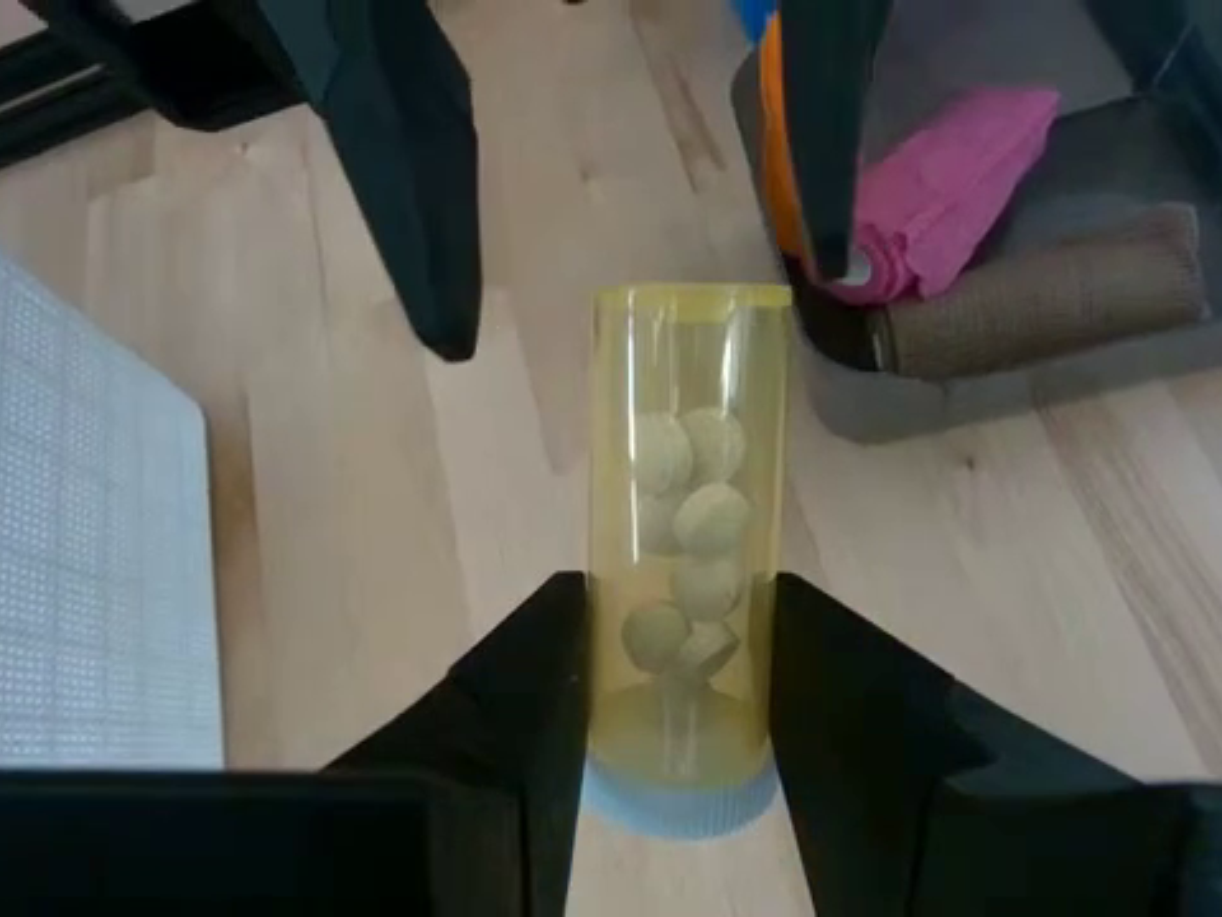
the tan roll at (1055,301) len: 11 centimetres
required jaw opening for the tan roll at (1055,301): 4 centimetres
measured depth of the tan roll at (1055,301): 29 centimetres
